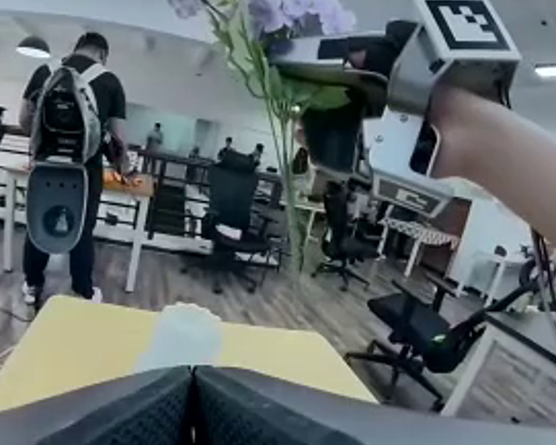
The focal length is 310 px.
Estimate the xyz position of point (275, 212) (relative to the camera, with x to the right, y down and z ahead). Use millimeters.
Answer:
(-18, -112, 3417)

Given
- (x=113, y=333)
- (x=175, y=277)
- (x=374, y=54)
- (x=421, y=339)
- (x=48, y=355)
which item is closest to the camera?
(x=374, y=54)

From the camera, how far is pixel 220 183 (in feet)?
9.755

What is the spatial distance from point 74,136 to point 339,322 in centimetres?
265.6

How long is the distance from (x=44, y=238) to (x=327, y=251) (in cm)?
339.5

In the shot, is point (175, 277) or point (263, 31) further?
point (175, 277)

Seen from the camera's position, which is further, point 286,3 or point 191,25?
point 191,25

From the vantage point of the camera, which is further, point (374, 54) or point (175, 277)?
point (175, 277)

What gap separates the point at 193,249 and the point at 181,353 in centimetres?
323.7

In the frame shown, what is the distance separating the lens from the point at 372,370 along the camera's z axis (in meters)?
2.285

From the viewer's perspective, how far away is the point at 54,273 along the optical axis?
6.523ft

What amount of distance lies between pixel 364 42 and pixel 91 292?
2041 millimetres

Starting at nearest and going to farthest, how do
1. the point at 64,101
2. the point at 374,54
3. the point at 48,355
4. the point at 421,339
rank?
the point at 374,54 < the point at 48,355 < the point at 64,101 < the point at 421,339

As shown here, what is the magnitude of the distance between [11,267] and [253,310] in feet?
6.664

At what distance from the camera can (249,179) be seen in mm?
3114

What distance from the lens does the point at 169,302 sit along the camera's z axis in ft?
7.300

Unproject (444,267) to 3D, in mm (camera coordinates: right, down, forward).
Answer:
(3174, 844, 5861)

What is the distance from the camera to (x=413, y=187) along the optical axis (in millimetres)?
203

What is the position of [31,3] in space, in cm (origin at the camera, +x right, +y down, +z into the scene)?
(-238.6, -233.7, 210.5)

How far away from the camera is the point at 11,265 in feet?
5.856

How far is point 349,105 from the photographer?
24.7 cm

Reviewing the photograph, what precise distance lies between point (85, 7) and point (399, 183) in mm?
3684

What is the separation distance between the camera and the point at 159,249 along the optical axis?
3.201 m
